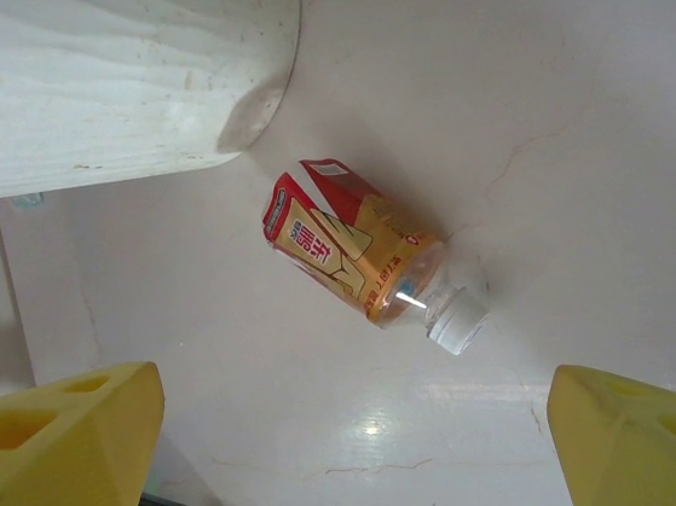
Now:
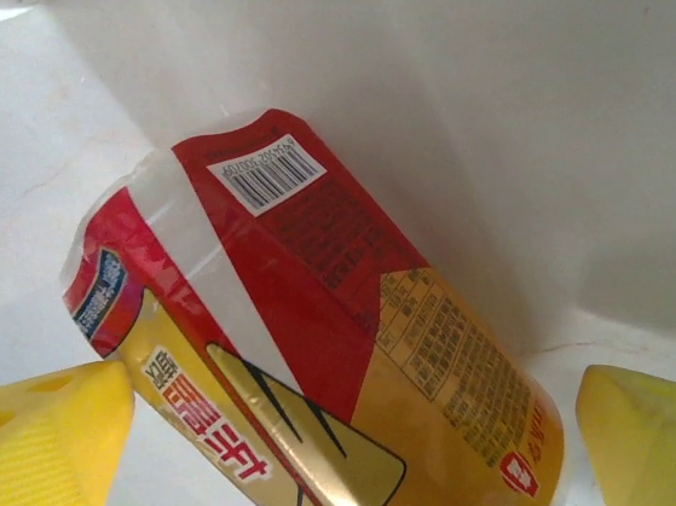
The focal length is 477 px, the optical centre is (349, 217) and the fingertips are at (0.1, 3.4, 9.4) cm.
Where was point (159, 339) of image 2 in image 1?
[295, 216]
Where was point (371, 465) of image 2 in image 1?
[361, 239]
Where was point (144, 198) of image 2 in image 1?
[291, 172]
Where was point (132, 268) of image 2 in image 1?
[288, 192]
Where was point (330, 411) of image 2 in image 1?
[347, 223]
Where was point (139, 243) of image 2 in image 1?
[290, 184]
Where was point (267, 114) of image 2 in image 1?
[327, 159]
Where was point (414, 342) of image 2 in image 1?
[374, 206]
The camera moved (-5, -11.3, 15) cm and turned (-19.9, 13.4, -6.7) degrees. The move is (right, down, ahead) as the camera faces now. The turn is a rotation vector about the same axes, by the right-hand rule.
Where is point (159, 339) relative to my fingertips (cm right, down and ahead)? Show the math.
In image 1: (295, 216)
Lens distortion: small
With the camera's turn undone = (295, 216) rotated by (19.9, -13.4, 6.7) degrees = (179, 23)
Disparity in y = 23 - 339 = -316 px
Pixels from centre = 23 - 217 = -194 px
Depth = (focal length * move down - pixels from centre * move ahead) / disparity = (477 * (-11.3) - (-194) * 15) / (-316) = (-5390.1 - (-2910)) / (-316) = -2480.1 / (-316) = 7.8 cm
Right of the camera = (x - centre x) * depth / focal length = (159 - 349) * 7.8 / 477 = -3.1 cm
Down from the camera = (y - centre y) * depth / focal length = (339 - 217) * 7.8 / 477 = 2.0 cm
From the fingertips = (right, down, depth) - fingertips = (-3.1, 2.0, 7.8) - (0.1, 3.4, 9.4) = (-3.2, -1.4, -1.6) cm
Is that point where the fingertips would close? no
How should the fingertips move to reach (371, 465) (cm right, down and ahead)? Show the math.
In image 1: (361, 239)
Lens distortion: small
With the camera's turn undone = (361, 239) rotated by (19.9, -13.4, 6.7) degrees = (252, 61)
Disparity in y = 61 - 465 = -404 px
Pixels from centre = 61 - 217 = -156 px
Depth = (focal length * move down - pixels from centre * move ahead) / disparity = (477 * (-11.3) - (-156) * 15) / (-404) = (-5390.1 - (-2340)) / (-404) = -3050.1 / (-404) = 7.5 cm
Right of the camera = (x - centre x) * depth / focal length = (371 - 349) * 7.5 / 477 = 0.3 cm
Down from the camera = (y - centre y) * depth / focal length = (465 - 217) * 7.5 / 477 = 3.9 cm
From the fingertips = (right, down, depth) - fingertips = (0.3, 3.9, 7.5) - (0.1, 3.4, 9.4) = (0.2, 0.5, -1.9) cm
Is that point where the fingertips would close? yes
